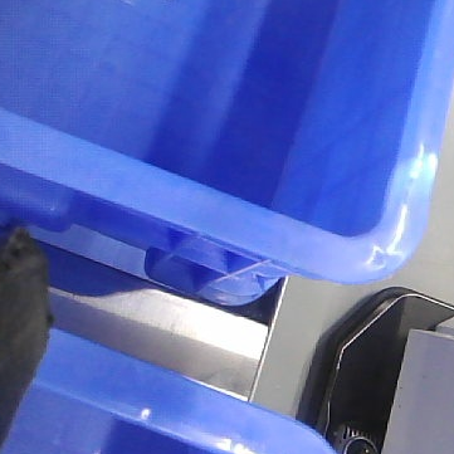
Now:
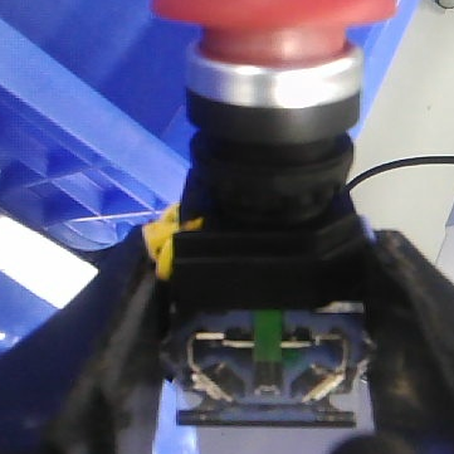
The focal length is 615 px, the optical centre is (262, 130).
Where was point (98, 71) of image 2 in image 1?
[205, 135]
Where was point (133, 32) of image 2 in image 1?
[229, 91]
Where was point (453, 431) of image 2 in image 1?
on the gripper
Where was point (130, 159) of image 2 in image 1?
[214, 224]
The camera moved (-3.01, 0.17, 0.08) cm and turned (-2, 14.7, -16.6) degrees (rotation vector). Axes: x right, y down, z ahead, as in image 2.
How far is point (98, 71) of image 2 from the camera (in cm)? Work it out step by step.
Match in image 1: (205, 135)
Lens distortion: small
Without the rotation = (205, 135) rotated by (2, -14.7, 16.6) degrees = (45, 72)
Disparity in x = 45 - 98 = -53 px
Pixels from centre = 45 - 262 = -217 px
Depth = (focal length * move right - pixels from centre * move ahead) / disparity = (615 * (-3.01) - (-217) * 0.08) / (-53) = (-1851.15 - (-17.36)) / (-53) = -1833.79 / (-53) = 34.6 cm
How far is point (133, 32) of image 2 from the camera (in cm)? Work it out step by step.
Match in image 1: (229, 91)
Lens distortion: small
Without the rotation = (229, 91) rotated by (2, -14.7, 16.6) degrees = (84, 36)
Disparity in x = 84 - 133 = -49 px
Pixels from centre = 84 - 262 = -178 px
Depth = (focal length * move right - pixels from centre * move ahead) / disparity = (615 * (-3.01) - (-178) * 0.08) / (-49) = (-1851.15 - (-14.24)) / (-49) = -1836.91 / (-49) = 37.5 cm
